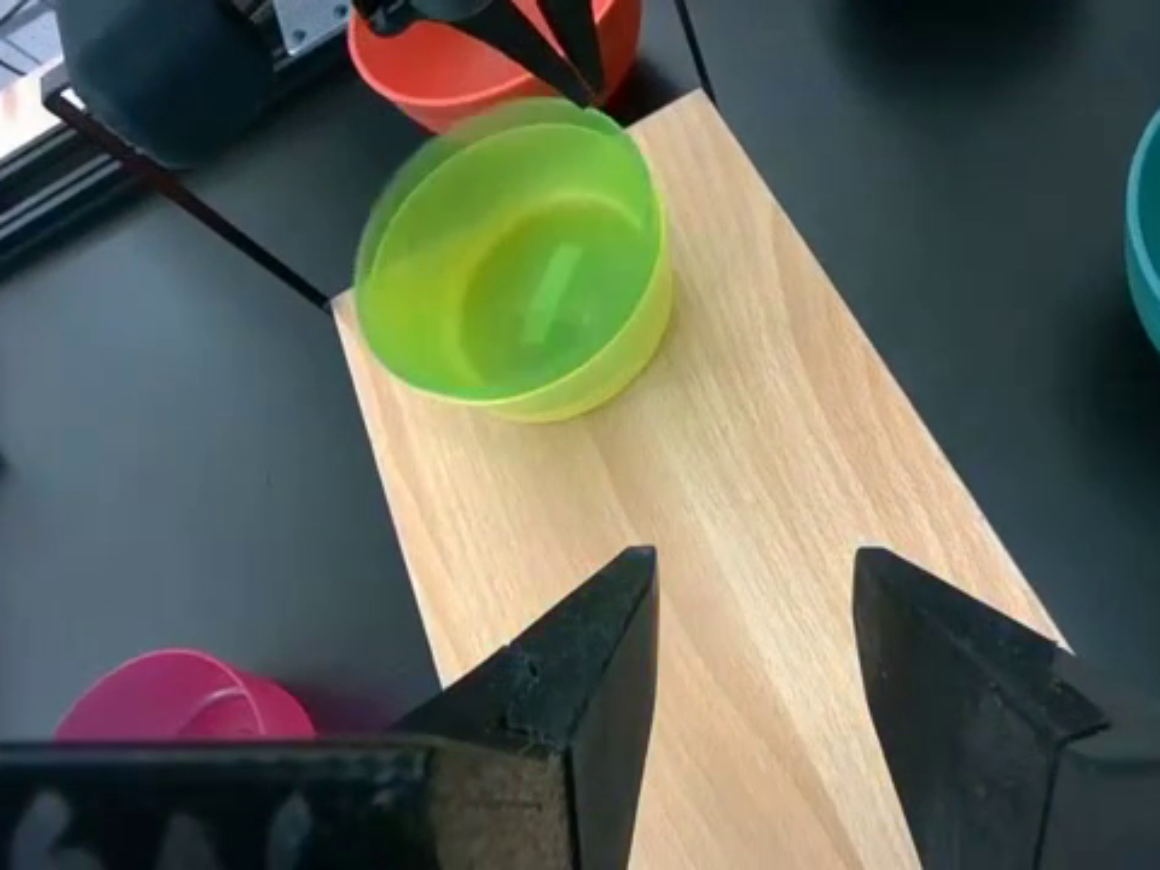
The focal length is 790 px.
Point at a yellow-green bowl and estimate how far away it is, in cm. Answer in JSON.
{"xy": [511, 254], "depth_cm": 33.2}
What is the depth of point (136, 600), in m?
0.39
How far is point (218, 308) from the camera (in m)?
0.45
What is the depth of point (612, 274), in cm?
31.3
